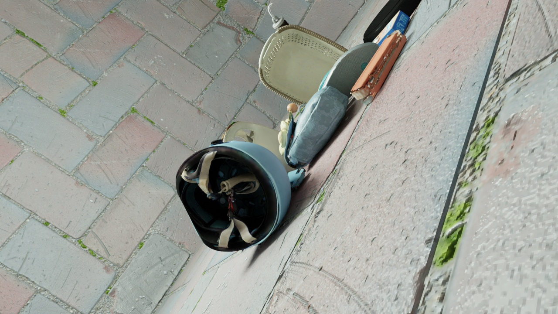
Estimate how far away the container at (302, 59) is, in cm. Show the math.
Edge pixels: (316, 32), (272, 91)
Real size parallel to the image plane ~ 19.4 cm
Size in pixels = sqrt((316 - 272)**2 + (91 - 32)**2) = 74 px
Focal length ~ 400 px
Distance from the camera = focal length * real size / size in pixels = 400 * 19.4 / 74 = 104.9 cm
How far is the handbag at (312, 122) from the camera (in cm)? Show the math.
Edge pixels: (341, 92), (286, 161)
Real size parallel to the image plane ~ 19.6 cm
Size in pixels = sqrt((341 - 286)**2 + (161 - 92)**2) = 88 px
Distance from the camera = focal length * real size / size in pixels = 400 * 19.6 / 88 = 89.1 cm
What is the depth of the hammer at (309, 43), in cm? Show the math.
Edge pixels: (267, 7), (343, 53)
Real size parallel to the image plane ~ 26.4 cm
Size in pixels = sqrt((343 - 267)**2 + (53 - 7)**2) = 89 px
Distance from the camera = focal length * real size / size in pixels = 400 * 26.4 / 89 = 118.7 cm
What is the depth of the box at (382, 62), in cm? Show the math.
Edge pixels: (401, 33), (358, 100)
Real size parallel to the image plane ~ 15.4 cm
Size in pixels = sqrt((401 - 358)**2 + (100 - 33)**2) = 80 px
Distance from the camera = focal length * real size / size in pixels = 400 * 15.4 / 80 = 77.0 cm
